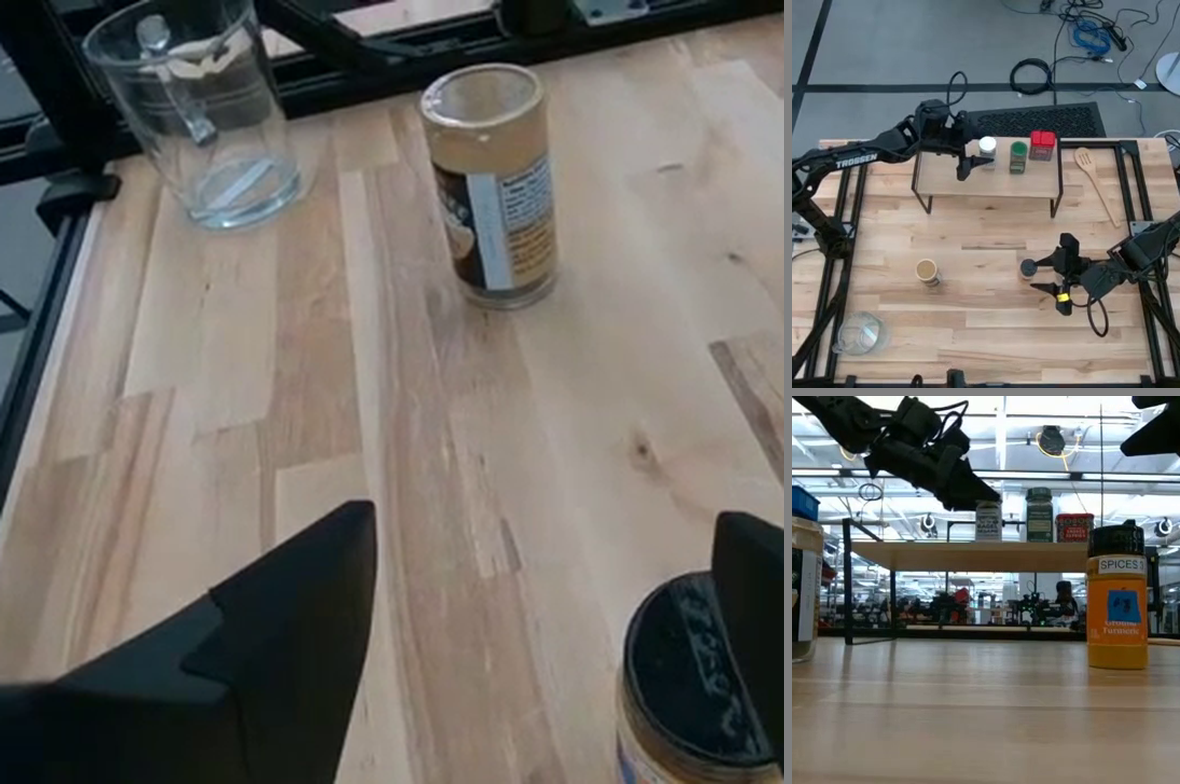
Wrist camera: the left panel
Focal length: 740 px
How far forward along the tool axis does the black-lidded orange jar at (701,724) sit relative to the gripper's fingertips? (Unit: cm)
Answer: 2.8 centimetres ahead.
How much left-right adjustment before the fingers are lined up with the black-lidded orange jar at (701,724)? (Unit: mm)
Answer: 36 millimetres right, approximately.
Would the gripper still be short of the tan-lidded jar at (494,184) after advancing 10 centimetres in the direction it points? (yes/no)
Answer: yes
